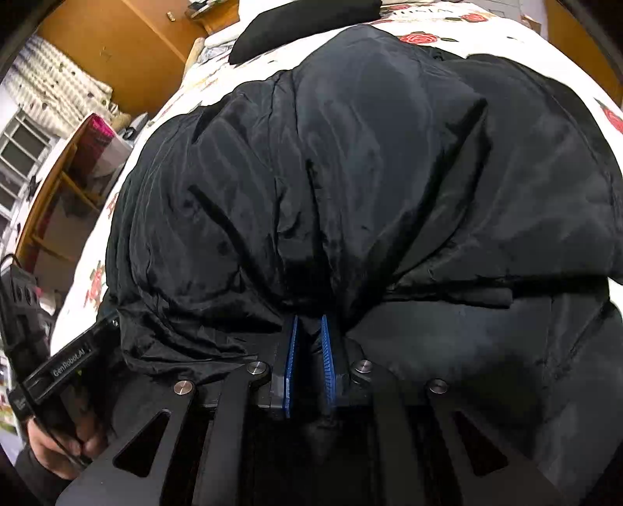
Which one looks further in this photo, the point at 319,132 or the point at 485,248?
the point at 319,132

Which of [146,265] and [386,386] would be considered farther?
[146,265]

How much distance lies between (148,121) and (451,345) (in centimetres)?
173.4

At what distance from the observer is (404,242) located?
9.9 centimetres

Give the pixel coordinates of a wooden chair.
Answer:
[65,182]

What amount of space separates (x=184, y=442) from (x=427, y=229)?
121 millimetres

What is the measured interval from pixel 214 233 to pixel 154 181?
0.234 feet

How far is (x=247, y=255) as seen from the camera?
0.384ft

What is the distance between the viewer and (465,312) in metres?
0.092

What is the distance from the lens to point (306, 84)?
0.404 feet

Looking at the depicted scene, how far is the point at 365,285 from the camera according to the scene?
10.4cm

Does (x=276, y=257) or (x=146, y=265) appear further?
(x=146, y=265)

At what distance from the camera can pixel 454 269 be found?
93 mm

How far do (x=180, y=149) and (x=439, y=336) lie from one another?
0.623 ft

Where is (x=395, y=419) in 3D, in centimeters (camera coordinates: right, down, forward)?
(2.4, 4.4, 5.3)

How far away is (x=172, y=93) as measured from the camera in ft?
3.292

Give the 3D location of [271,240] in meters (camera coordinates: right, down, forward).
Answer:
(-0.018, -0.010, 0.113)

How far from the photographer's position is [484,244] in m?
0.088
